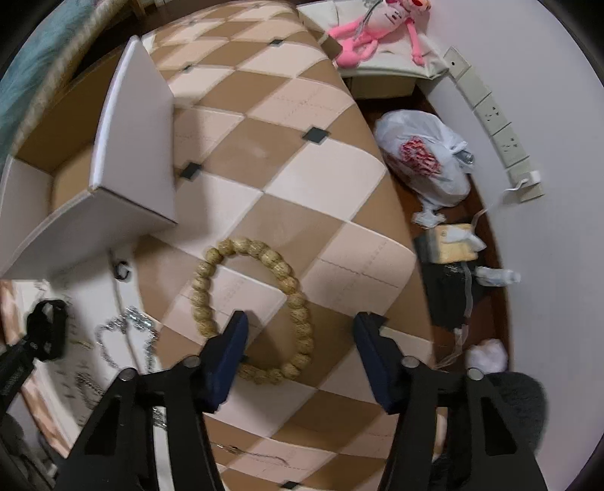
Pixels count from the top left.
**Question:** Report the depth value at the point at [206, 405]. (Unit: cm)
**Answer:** 6 centimeters

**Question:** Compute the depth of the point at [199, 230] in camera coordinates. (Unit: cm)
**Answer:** 13 centimeters

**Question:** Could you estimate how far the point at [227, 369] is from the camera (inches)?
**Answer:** 3 inches

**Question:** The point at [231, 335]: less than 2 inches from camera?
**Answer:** no

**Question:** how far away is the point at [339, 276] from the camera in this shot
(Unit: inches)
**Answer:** 5 inches

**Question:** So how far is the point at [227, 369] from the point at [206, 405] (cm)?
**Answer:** 2 centimeters

